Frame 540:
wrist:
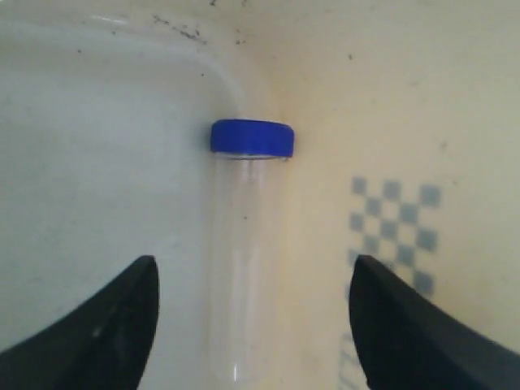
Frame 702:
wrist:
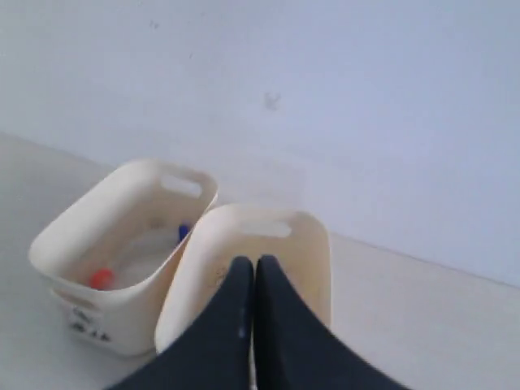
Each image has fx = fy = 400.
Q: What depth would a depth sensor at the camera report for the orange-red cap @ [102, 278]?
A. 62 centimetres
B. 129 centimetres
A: A. 62 centimetres
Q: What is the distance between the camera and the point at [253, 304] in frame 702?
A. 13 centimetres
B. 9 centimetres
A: B. 9 centimetres
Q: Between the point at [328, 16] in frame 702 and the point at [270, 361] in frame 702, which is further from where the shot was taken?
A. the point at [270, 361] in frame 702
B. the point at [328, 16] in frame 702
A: B. the point at [328, 16] in frame 702
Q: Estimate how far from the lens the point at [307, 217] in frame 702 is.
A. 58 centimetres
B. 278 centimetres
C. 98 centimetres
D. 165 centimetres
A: A. 58 centimetres
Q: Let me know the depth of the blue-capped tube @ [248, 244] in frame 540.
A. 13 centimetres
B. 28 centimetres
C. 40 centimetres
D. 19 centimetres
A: D. 19 centimetres
